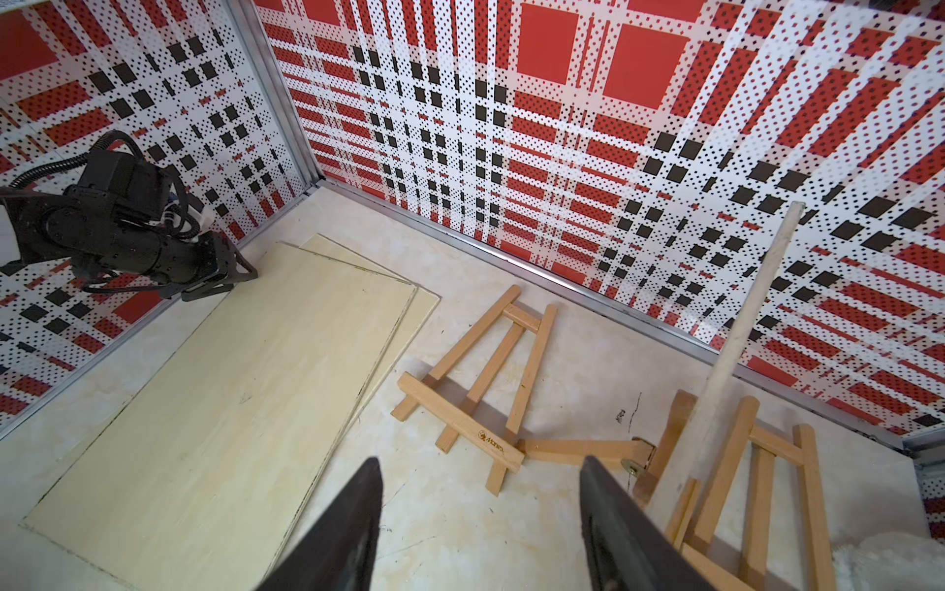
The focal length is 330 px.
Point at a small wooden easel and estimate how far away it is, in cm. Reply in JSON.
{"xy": [464, 425], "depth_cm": 42.6}
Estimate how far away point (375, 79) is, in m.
0.547
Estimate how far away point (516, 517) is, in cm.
41.0
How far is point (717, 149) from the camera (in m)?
0.390
